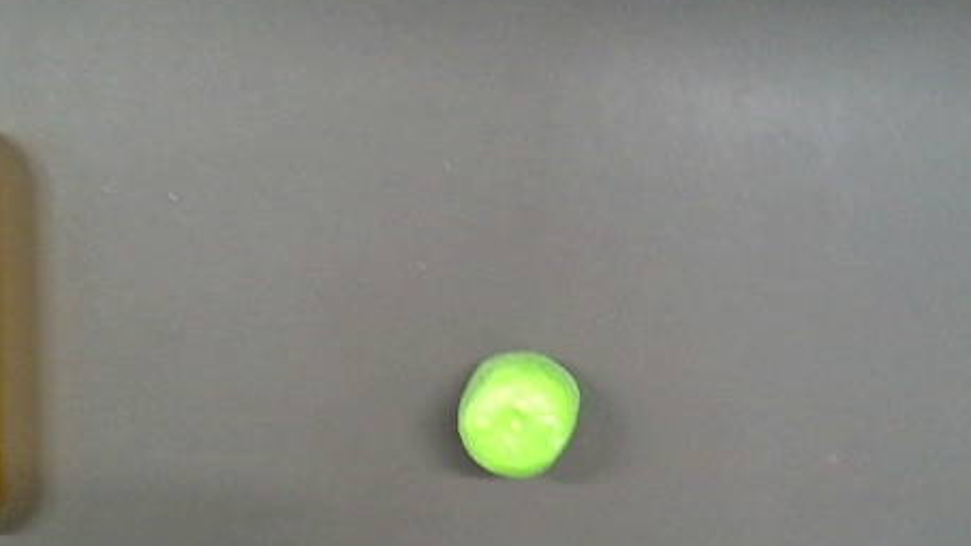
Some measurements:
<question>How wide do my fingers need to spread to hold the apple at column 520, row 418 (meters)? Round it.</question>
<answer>0.07 meters</answer>
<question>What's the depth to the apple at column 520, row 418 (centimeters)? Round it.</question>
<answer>46 centimeters</answer>
